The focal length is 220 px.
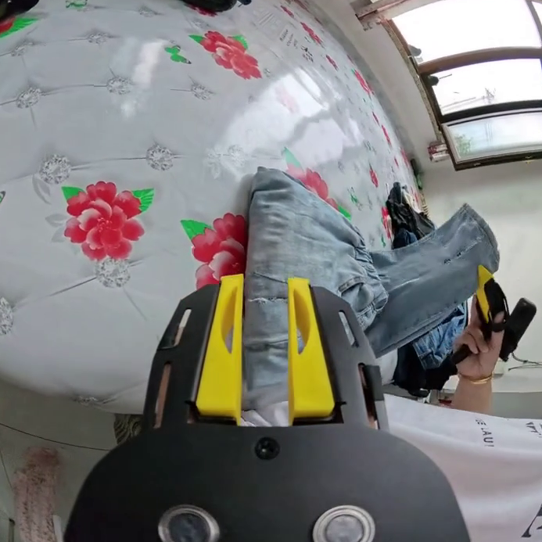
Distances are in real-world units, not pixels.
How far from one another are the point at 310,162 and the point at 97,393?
2.297ft

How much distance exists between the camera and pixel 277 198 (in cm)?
40.1

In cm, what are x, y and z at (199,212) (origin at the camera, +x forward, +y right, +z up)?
(34.2, -11.8, 9.7)

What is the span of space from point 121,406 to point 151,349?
3.66 inches

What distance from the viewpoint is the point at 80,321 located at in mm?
202

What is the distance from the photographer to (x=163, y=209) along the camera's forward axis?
0.984 ft

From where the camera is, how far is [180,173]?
0.322 meters

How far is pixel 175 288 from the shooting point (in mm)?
301

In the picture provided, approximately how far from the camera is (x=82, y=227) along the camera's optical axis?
21.7cm

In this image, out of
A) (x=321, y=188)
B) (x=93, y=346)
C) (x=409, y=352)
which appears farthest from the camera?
(x=409, y=352)

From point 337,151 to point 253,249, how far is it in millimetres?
629

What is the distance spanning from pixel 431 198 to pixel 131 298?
3.692 metres

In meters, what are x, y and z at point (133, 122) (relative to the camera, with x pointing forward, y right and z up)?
(0.265, -0.221, 0.241)

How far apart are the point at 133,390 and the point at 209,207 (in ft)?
0.999

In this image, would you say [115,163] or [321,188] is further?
[321,188]

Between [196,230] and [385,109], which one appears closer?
[196,230]

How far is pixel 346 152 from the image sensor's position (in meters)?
0.808

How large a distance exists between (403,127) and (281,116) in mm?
2796

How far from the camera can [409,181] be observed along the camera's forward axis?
2.067m

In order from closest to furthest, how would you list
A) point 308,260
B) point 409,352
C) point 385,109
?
1. point 308,260
2. point 409,352
3. point 385,109

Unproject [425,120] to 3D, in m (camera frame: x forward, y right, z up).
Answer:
(1.972, 1.948, 1.937)

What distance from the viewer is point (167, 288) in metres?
0.292

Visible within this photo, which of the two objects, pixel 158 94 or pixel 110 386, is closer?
pixel 110 386
